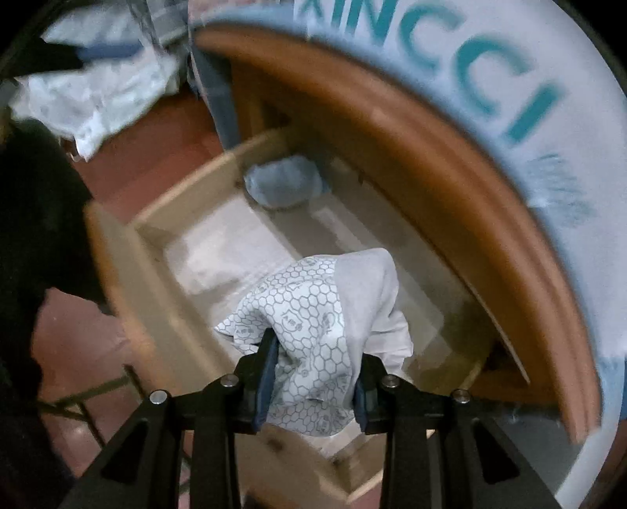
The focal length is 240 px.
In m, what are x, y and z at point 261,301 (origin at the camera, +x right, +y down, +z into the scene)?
(-0.021, 0.014, 0.106)

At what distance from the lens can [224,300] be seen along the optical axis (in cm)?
26.7

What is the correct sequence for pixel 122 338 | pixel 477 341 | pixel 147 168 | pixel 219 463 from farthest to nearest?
pixel 147 168
pixel 122 338
pixel 477 341
pixel 219 463

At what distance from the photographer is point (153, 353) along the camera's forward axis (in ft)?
0.50

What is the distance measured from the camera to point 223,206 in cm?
30.0

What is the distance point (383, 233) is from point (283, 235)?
0.13 meters

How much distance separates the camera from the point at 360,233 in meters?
0.31

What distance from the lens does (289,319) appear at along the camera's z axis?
4.01 inches

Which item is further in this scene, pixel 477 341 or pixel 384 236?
pixel 384 236

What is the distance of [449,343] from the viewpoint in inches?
10.55

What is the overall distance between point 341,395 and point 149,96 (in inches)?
44.24

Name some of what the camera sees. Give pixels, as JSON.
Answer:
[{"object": "open wooden drawer", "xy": [157, 282]}]

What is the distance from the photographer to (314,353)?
0.09 metres

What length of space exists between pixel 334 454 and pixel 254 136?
39.2cm

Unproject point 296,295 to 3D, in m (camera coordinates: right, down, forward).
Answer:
(-0.005, 0.011, 0.104)

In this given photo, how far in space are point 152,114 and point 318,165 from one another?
0.94m

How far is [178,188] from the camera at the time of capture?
227mm

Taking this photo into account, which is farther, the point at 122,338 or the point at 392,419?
the point at 122,338
